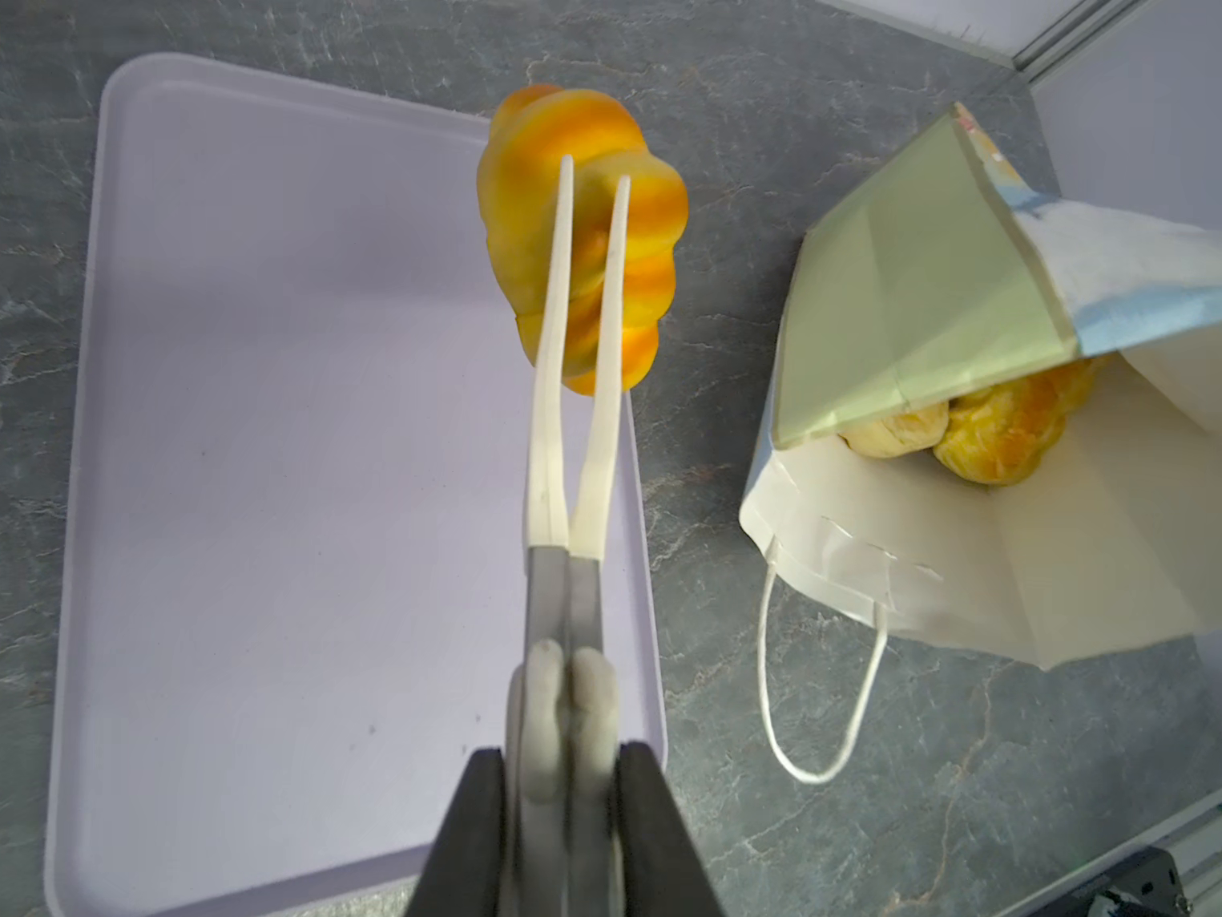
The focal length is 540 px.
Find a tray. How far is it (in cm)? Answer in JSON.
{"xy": [291, 623], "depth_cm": 25.5}
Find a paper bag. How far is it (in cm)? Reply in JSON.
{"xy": [964, 282], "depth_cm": 23.6}
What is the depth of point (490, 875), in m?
0.07
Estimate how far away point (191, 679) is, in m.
0.24
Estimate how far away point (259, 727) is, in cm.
24.2
